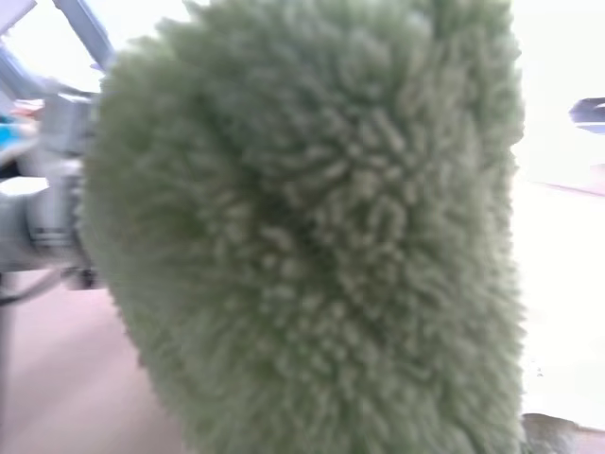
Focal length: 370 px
The scene depth at the spot at pixel [211, 163] is 6.2 cm.
Looking through the camera, the spot at pixel [159, 133] is about 6.1 cm away.
Measured from the camera, the spot at pixel [176, 374] is 8.0 cm away.
The segment joining the spot at pixel [176, 374] and the spot at pixel [211, 163] has a length of 4.8 cm.
Comparing the spot at pixel [168, 371] and the spot at pixel [201, 133], the more distant object is the spot at pixel [168, 371].
Along the camera's viewing axis, the spot at pixel [217, 225] is 6.5 cm out.
Measured in 3D, the distance from the spot at pixel [201, 133] to the spot at pixel [435, 411] is 6.6 cm.
The distance between the lens and the spot at pixel [435, 411] is 7.0 cm.
